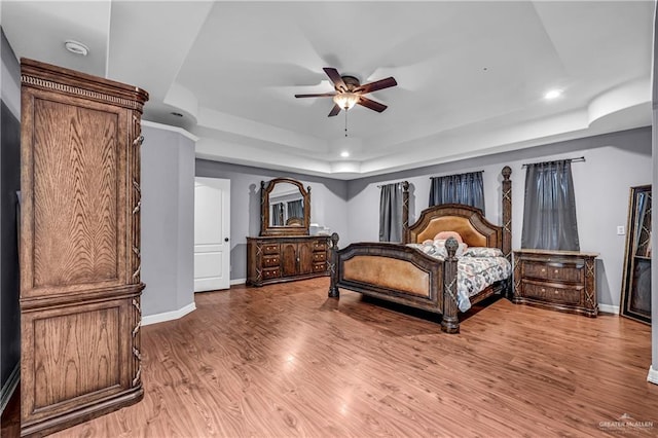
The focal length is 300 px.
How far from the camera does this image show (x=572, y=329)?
3.44 metres

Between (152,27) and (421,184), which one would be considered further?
(421,184)

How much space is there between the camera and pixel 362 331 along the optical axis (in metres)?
3.39

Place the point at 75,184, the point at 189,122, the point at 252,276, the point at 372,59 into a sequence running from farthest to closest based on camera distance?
the point at 252,276
the point at 189,122
the point at 372,59
the point at 75,184

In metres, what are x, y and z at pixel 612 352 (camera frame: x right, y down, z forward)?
(2.71, 1.27, 2.83)

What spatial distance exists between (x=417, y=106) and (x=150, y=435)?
4743 millimetres

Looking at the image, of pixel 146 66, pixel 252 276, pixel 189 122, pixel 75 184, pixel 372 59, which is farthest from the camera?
pixel 252 276

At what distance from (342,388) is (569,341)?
2546 mm

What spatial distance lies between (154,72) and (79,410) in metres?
2.72

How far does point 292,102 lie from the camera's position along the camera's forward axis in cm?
438

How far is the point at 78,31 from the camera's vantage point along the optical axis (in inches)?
75.0

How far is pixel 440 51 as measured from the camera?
3.02m

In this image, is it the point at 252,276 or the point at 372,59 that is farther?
the point at 252,276

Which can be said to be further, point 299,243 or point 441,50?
point 299,243

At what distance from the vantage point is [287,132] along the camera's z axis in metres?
5.80

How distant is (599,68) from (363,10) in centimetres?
246

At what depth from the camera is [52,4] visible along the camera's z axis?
1.69 meters

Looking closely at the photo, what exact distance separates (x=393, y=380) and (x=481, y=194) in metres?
4.18

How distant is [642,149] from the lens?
12.7 ft

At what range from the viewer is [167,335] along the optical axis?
3.25m

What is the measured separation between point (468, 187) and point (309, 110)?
128 inches

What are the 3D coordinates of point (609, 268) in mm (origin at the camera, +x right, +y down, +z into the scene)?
(3909, 696, 4121)

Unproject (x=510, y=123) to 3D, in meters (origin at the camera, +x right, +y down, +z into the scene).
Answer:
(2.83, -1.48, 4.61)
